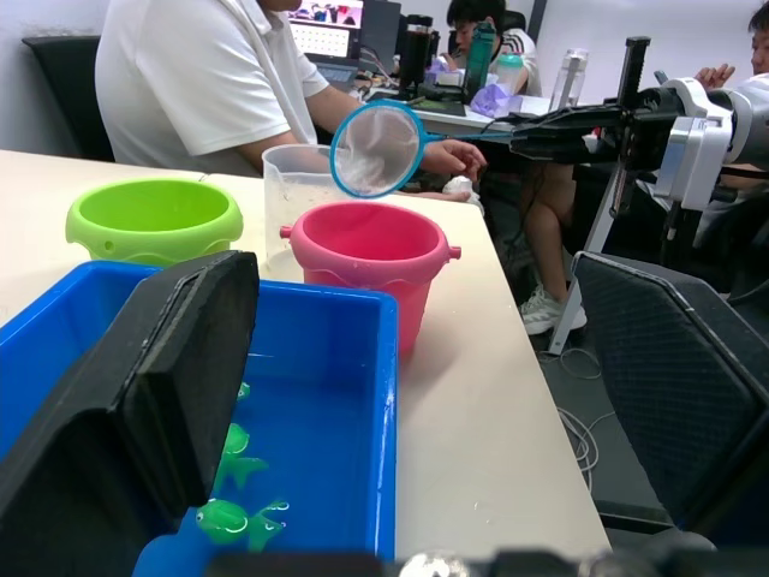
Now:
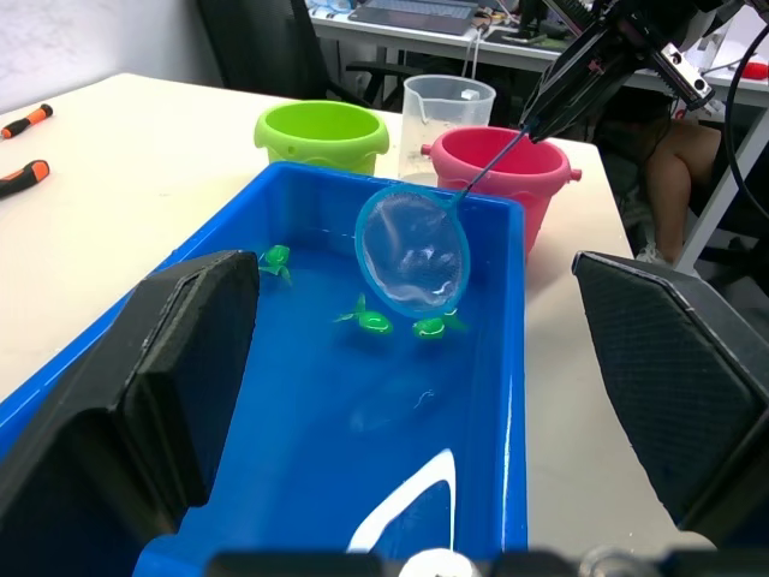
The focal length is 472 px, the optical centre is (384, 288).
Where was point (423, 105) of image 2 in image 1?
[283, 179]
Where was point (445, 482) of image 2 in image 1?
out of view
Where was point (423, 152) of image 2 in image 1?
[283, 235]
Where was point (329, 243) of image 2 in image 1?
hidden
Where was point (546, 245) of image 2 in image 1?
[431, 332]
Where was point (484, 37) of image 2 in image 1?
[366, 99]
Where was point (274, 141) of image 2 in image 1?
[88, 235]
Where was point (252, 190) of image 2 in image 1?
[42, 308]
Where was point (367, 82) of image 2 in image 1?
hidden
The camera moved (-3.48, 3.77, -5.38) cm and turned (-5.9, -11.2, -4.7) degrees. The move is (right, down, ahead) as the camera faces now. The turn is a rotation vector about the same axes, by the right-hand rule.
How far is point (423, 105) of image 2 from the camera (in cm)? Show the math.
Same point in image 1: (283, 179)
Lens distortion: small
Without the rotation = (283, 179) rotated by (5.9, 11.2, 4.7) degrees = (386, 125)
Disparity in x = 386 - 423 = -37 px
Pixels from centre = 386 - 384 = 2 px
Depth = (focal length * move right - pixels from centre * move ahead) / disparity = (472 * (-3.48) - 2 * (-5.38)) / (-37) = (-1642.56 - (-10.76)) / (-37) = -1631.8 / (-37) = 44.1 cm
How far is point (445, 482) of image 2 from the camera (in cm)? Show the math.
Same point in image 1: out of view, so can't triangulate
Depth by eye ~ 22.4 cm
